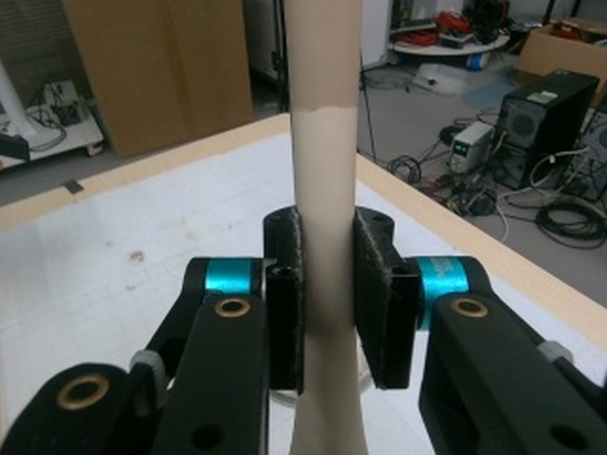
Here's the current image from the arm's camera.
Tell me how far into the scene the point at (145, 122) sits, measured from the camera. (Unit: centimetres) Around 197.2 cm.
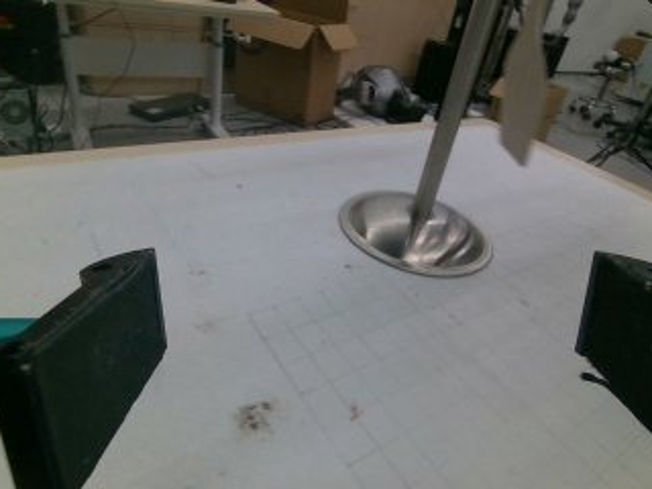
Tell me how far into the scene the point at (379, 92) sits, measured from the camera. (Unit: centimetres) Around 258.5 cm.
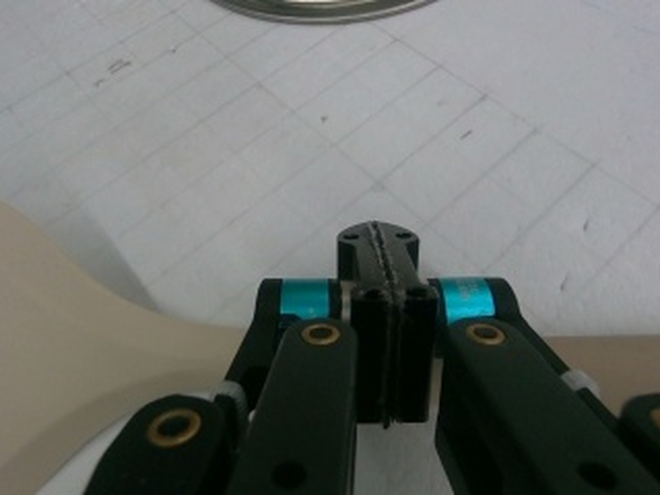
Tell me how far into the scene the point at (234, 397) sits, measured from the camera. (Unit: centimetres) Around 6.4 cm.
